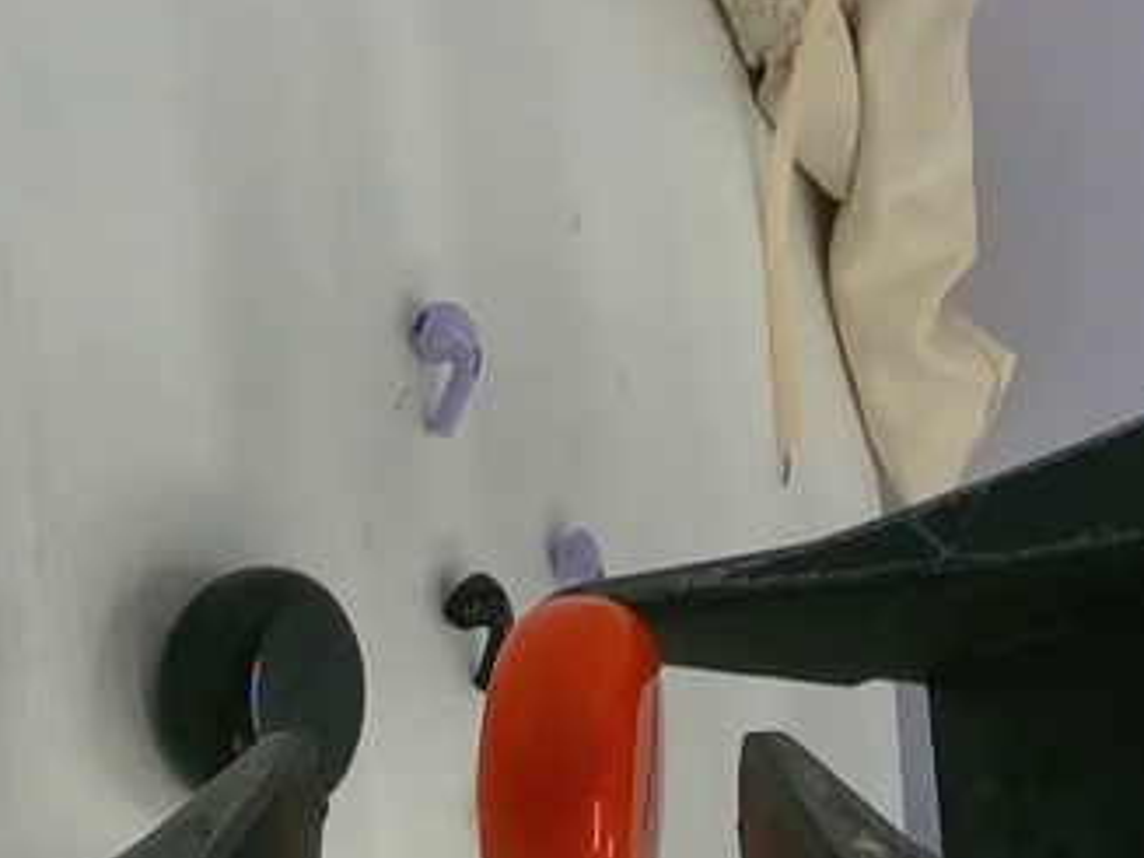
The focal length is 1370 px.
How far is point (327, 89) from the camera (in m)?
0.309
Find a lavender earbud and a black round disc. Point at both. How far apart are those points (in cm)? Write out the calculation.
Lavender earbud: pixel (442, 334), depth: about 33.5 cm
Black round disc: pixel (264, 649), depth: about 24.9 cm
Gap across the image: about 7.7 cm
Depth gap = 33.5 - 24.9 = 8.6 cm
Straight-line distance = sqrt(gap across the image^2 + depth gap^2) = sqrt(7.7^2 + 8.6^2) = 11.5 cm
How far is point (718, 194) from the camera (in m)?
0.554
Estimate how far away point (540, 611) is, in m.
0.183
